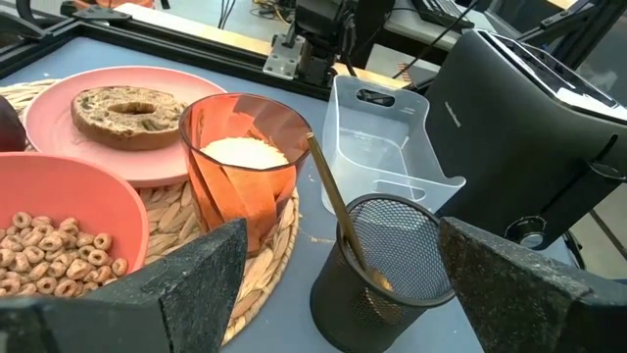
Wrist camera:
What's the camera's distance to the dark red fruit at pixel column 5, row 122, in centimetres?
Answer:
roughly 23.3 centimetres
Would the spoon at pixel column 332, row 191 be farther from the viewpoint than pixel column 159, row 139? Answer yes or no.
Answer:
no
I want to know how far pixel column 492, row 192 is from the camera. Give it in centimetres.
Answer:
roughly 31.5 centimetres
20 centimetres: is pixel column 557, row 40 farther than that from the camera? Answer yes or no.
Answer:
yes
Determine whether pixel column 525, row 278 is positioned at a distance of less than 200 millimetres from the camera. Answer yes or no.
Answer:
yes
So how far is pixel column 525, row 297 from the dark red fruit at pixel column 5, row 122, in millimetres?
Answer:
roughly 328 millimetres
